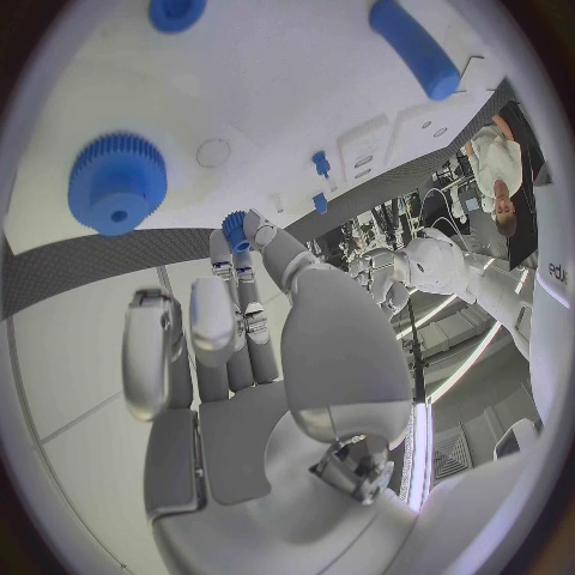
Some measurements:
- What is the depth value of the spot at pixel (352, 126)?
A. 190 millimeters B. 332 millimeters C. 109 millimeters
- C. 109 millimeters
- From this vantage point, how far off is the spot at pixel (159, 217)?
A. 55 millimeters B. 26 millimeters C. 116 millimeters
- C. 116 millimeters
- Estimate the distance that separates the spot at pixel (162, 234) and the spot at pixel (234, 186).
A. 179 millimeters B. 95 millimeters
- B. 95 millimeters
